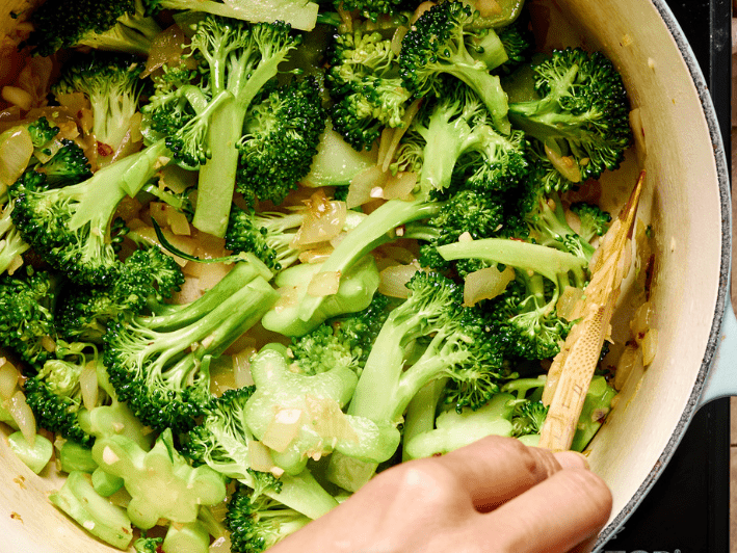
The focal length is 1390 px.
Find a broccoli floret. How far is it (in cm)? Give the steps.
Pixel: (432, 361)
Endpoints: (328, 479), (466, 307)
Apparent size = √((466 - 328)² + (479 - 307)²) = 221 px
True size ≈ 7.6 cm
Depth = focal length × true size / apparent size = 1390 × 7.6 / 221 = 47.8 cm
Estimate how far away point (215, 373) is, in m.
0.50
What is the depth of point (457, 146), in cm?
47.9
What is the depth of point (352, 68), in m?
0.48
